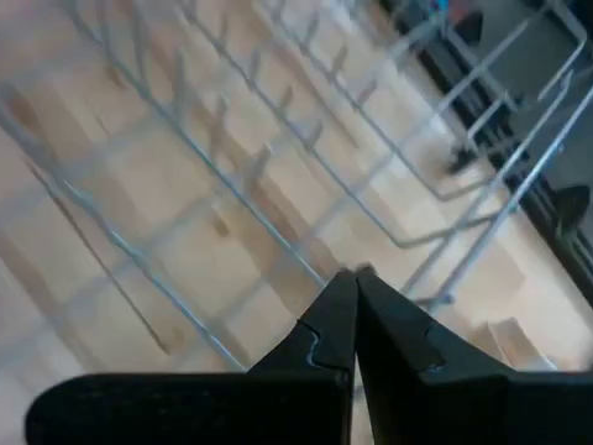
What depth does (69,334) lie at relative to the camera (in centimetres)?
27.6

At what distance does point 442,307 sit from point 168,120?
0.287 meters

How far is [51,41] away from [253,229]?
8.19 inches

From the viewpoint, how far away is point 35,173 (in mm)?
293

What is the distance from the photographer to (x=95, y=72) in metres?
0.322

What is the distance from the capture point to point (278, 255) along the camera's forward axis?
13.01 inches

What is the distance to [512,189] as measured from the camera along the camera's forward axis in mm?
417

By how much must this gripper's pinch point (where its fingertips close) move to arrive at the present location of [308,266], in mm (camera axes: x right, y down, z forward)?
(-9, 18, 227)

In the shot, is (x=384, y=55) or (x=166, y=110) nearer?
(x=166, y=110)

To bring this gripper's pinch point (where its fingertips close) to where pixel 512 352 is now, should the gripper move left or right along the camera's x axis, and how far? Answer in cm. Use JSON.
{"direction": "right", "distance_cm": 13.7}

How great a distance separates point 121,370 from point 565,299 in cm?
42.4

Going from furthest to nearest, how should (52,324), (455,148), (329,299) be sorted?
(455,148) → (52,324) → (329,299)

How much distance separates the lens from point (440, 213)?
38.6cm

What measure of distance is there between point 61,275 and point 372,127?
284mm

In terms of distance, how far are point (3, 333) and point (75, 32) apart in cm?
22.5

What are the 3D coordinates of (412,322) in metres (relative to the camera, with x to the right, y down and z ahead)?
(0.022, 0.019, 0.074)

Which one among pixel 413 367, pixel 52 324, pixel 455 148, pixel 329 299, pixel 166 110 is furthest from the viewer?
pixel 455 148

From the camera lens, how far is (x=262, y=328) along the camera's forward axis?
31.3 centimetres

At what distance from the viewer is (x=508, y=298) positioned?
15.21 inches

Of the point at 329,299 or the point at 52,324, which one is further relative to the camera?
the point at 52,324

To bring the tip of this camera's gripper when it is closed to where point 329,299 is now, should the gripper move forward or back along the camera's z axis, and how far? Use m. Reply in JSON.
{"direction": "back", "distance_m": 0.023}

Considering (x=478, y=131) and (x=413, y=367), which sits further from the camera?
(x=478, y=131)

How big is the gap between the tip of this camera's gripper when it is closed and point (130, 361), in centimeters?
23.1

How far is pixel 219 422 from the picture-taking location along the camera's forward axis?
0.036m

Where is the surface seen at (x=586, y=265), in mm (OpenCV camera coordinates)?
(316, 47, 413)

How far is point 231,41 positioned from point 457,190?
259mm

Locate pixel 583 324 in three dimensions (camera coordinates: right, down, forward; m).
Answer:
(0.309, 0.110, 0.408)
